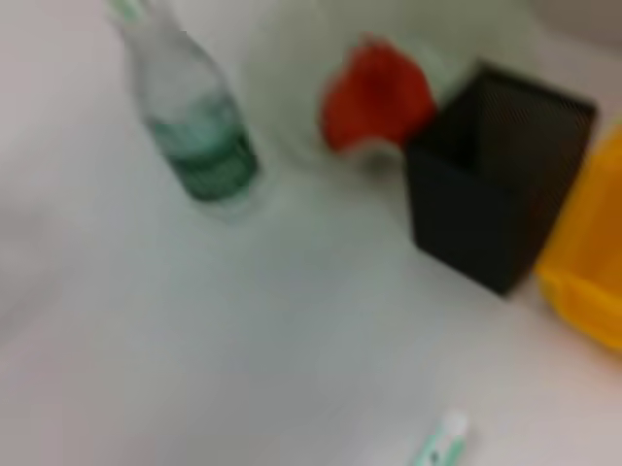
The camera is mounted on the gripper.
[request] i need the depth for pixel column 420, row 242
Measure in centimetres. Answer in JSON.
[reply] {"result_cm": 38.2}
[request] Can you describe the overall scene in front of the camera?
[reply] The view is a blurry look down at a pale surface with several items near its edges. There is a clear bottle with greenish liquid, a red object by something pale and translucent, an open black container and a yellow-orange item at the right. Part of a small white and teal object shows at the bottom.
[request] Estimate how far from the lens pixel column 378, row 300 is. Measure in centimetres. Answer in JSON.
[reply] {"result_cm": 38.8}
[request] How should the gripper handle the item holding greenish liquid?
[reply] Gently, keeping it upright.
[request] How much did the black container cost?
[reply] The photo can't tell us that.
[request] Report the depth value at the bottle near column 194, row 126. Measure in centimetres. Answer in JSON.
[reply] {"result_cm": 36.9}
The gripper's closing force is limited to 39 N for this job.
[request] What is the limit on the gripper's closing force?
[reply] 39 N
